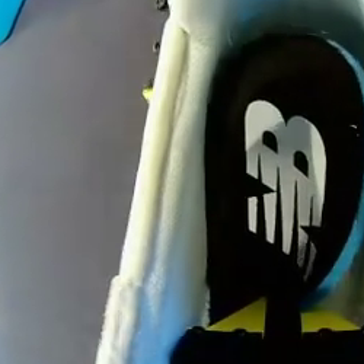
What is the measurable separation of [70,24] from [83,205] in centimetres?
15.3

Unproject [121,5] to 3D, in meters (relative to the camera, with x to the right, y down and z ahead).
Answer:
(-0.056, -0.129, 0.205)

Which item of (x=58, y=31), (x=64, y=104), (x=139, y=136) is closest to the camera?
(x=139, y=136)

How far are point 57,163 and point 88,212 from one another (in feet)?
0.15

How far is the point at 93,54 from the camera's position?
0.20 meters

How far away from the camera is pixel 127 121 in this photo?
18.2 cm

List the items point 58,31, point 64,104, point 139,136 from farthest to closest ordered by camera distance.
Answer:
point 58,31
point 64,104
point 139,136

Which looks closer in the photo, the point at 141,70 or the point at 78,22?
the point at 141,70

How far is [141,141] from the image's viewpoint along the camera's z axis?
17.5 cm

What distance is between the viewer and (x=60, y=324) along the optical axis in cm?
18.9

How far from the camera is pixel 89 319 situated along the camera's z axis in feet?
0.58

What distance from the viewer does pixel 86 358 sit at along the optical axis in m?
0.18

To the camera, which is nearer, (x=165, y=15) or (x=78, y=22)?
(x=165, y=15)

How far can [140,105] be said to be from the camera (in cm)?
17.9

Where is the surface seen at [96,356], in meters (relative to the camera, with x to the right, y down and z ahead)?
(-0.064, 0.109, 0.174)

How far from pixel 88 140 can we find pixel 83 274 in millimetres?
82

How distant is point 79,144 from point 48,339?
5.55 inches

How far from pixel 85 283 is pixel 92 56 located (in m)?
0.15

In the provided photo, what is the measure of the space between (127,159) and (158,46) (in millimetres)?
72

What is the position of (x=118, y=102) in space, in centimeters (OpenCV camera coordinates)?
(-4.2, -4.8, 18.7)

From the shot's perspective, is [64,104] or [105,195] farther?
[64,104]

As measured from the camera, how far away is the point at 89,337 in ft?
0.58

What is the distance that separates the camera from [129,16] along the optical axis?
19.8cm
